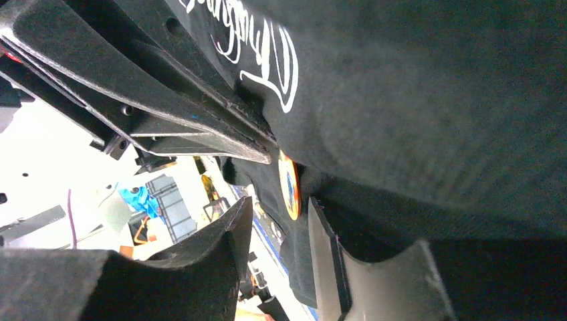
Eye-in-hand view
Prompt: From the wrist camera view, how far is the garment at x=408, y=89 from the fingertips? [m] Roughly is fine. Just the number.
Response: 0.09

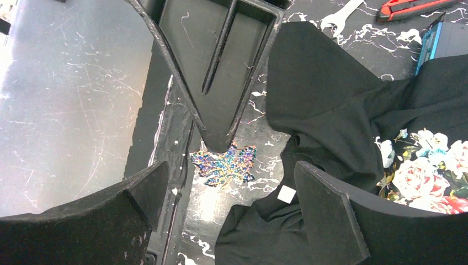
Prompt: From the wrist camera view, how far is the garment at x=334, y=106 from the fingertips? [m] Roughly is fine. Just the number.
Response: 0.35

